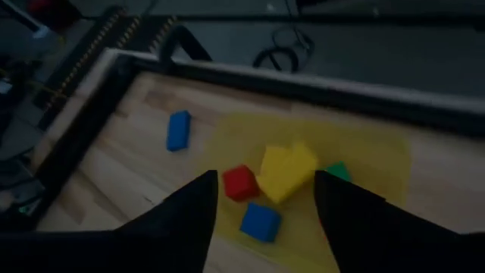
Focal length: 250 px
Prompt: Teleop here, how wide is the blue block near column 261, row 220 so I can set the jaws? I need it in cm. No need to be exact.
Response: Roughly 4 cm.

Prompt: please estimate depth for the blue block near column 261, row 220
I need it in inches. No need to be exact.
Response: Looks like 10 in.

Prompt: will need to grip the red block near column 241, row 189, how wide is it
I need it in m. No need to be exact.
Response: About 0.04 m, judging by the image.

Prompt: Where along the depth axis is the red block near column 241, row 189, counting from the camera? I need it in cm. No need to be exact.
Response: Approximately 27 cm.

